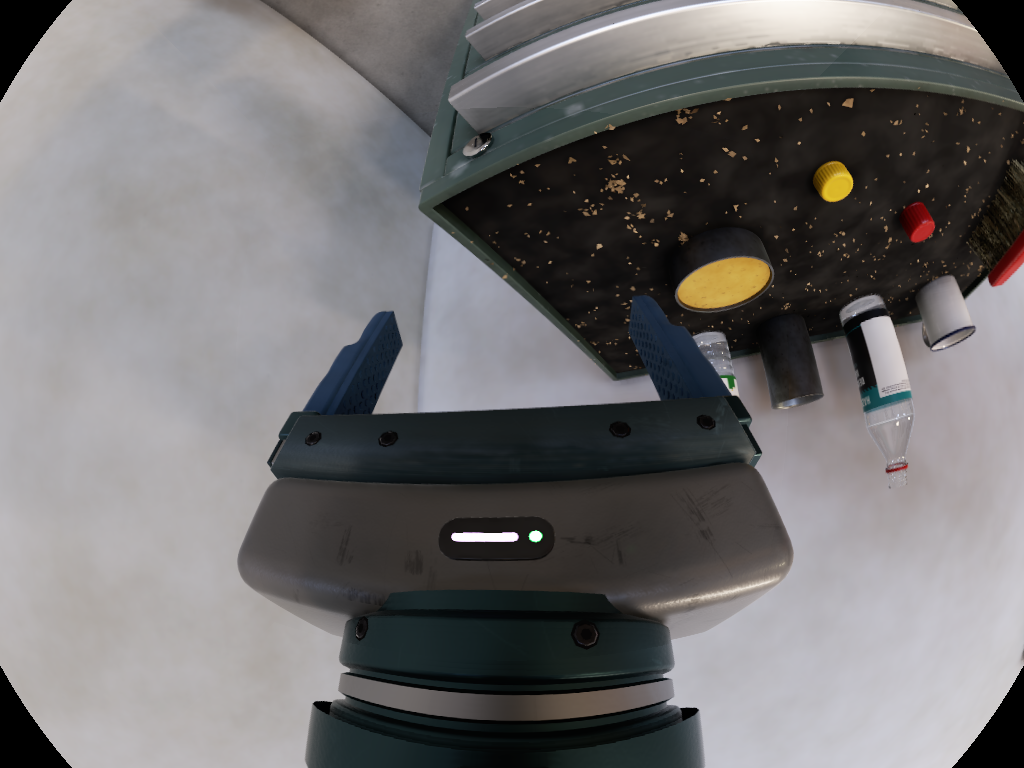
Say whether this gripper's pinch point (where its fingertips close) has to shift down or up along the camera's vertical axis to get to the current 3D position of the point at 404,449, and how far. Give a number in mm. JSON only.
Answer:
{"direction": "down", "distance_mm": 44}

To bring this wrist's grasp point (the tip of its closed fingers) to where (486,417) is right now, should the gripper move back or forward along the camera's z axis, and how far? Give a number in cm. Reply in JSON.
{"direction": "back", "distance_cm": 8.3}

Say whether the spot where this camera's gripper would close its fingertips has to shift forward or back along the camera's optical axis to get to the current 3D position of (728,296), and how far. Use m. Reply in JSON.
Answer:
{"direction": "forward", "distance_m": 0.113}

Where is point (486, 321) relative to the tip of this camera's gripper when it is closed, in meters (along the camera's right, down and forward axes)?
(-0.056, -0.107, 0.601)

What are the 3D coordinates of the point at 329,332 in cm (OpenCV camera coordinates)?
(-35.8, -10.1, 62.3)

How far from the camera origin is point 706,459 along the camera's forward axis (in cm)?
6.3

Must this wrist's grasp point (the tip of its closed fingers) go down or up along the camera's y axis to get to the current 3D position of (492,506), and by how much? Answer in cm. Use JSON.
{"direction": "down", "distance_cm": 5.1}

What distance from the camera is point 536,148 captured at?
16.0 cm

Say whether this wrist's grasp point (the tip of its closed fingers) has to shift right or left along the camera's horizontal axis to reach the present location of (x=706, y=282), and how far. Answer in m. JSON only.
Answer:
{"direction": "right", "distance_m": 0.163}

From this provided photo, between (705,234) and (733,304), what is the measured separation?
0.310ft

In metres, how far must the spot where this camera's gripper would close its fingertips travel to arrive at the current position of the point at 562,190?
0.11

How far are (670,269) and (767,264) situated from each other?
86 millimetres

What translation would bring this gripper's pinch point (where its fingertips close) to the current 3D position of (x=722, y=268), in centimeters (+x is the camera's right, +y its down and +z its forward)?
(16.7, -6.1, 7.3)

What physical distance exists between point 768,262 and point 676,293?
3.37 inches

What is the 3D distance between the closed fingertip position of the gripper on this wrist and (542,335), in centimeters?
52.5

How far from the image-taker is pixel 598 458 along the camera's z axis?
0.217 ft

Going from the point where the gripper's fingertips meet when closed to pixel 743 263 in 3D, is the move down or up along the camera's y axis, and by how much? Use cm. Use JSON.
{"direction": "up", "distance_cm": 6.5}

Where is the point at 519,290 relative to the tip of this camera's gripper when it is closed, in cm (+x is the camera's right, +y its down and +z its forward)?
(0.6, -5.3, 14.4)

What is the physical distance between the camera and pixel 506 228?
9.41 inches

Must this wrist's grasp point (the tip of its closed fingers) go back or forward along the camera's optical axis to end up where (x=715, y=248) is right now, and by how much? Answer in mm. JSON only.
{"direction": "forward", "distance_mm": 61}
